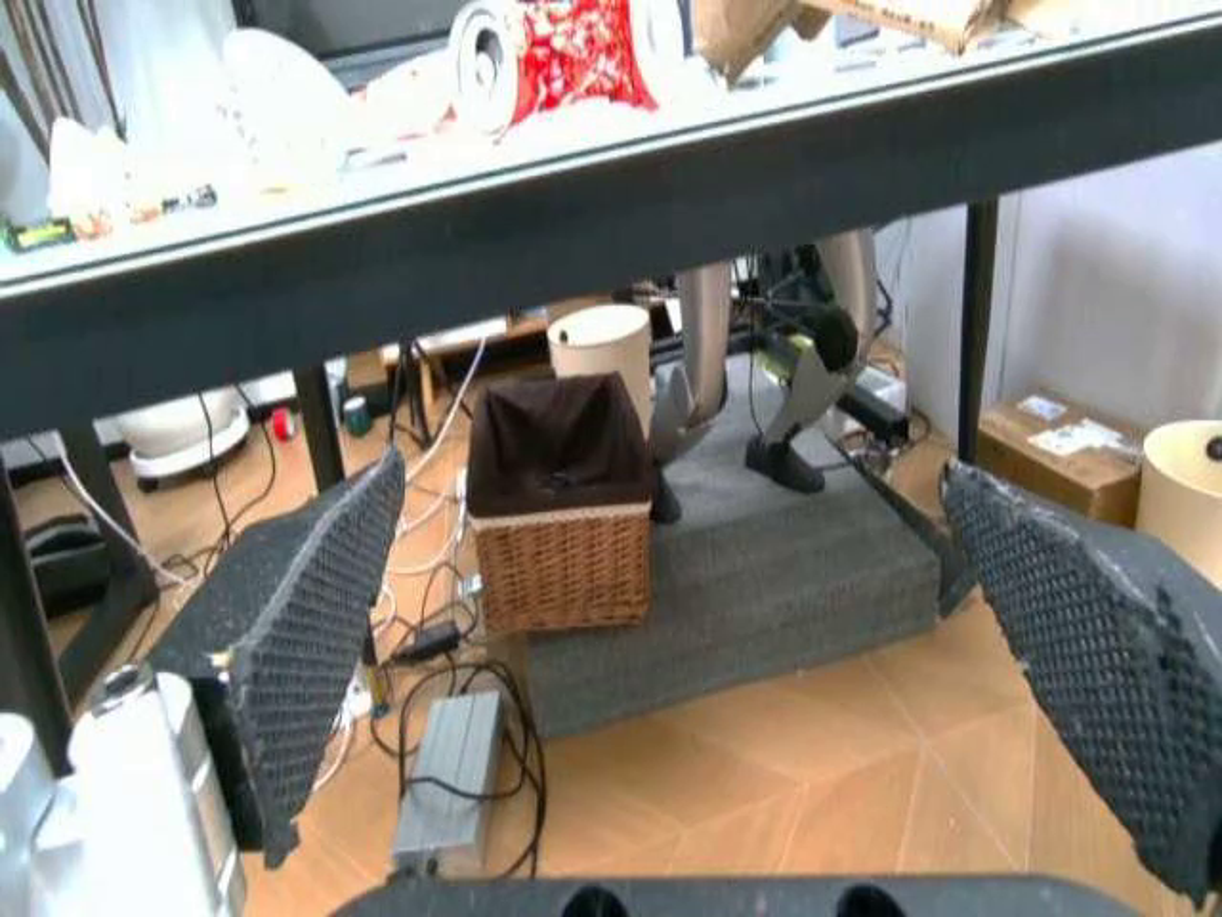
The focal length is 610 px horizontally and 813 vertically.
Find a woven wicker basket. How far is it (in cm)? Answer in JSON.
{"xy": [566, 568], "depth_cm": 106.9}
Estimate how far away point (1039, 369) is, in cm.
133.3
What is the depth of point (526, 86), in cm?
33.7
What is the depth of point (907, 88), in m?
0.25
